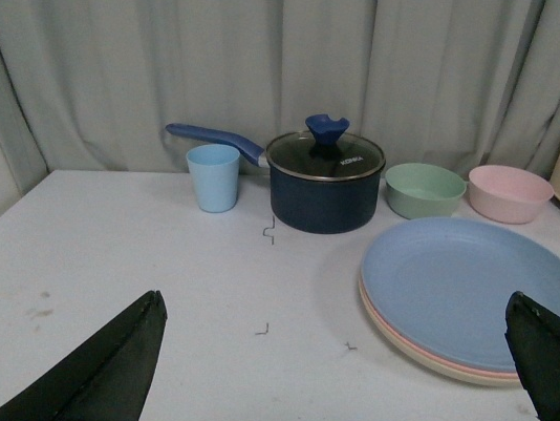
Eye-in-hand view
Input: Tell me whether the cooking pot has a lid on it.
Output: Yes, it does.
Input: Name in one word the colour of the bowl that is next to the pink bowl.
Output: Green
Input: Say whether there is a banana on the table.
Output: No, there is no banana on the table.
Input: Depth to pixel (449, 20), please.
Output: Around 55.8 cm.
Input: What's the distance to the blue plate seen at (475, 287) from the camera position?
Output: About 47.3 cm from the camera.
